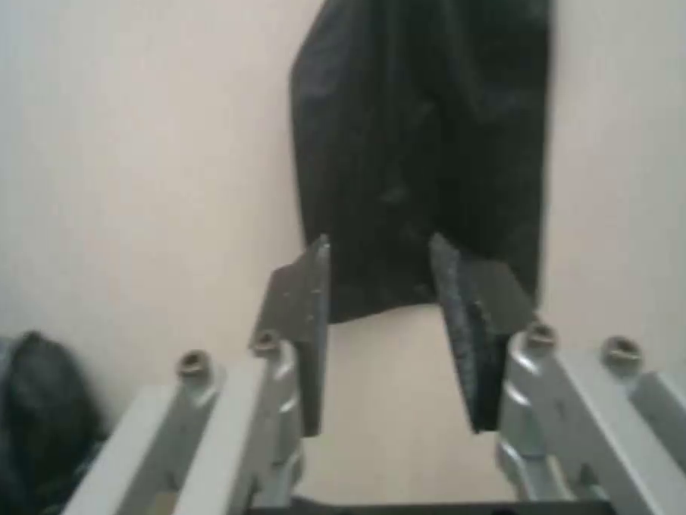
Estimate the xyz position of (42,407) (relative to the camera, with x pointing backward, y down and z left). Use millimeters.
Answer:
(-579, 176, 471)

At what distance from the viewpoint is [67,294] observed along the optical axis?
0.595 meters

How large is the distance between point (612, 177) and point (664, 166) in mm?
44

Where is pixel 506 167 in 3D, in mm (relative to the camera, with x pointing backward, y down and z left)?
(-406, -76, -184)

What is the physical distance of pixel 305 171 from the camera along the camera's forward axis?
0.422m

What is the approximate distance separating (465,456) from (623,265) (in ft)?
0.997

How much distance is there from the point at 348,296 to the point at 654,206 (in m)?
0.346

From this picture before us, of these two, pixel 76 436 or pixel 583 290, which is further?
pixel 76 436

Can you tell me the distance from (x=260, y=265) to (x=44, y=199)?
1.072ft

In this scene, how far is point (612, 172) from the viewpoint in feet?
1.230

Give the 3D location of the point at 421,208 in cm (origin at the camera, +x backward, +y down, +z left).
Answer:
(-45.2, -4.6, -9.7)

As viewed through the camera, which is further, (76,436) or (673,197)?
(76,436)

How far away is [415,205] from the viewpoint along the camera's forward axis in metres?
0.453

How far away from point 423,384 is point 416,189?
232 millimetres

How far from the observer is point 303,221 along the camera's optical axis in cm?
42.6

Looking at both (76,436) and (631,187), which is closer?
(631,187)

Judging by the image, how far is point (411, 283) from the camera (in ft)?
1.614

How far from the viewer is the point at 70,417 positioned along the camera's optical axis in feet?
1.993

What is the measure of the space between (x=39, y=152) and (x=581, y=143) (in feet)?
2.162

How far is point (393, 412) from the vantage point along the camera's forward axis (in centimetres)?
58.4

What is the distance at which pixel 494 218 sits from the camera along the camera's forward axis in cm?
43.1
